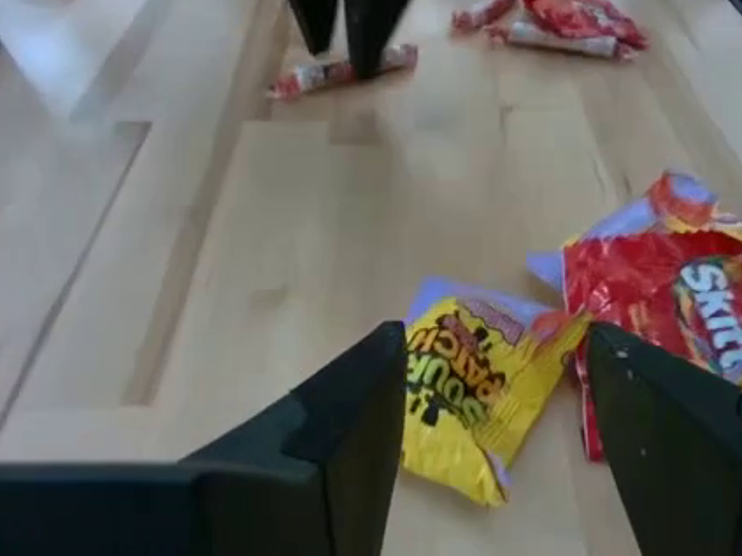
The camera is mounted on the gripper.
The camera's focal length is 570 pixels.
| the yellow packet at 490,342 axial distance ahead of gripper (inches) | 2.5 |
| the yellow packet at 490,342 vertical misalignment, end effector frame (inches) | 1.4 down |
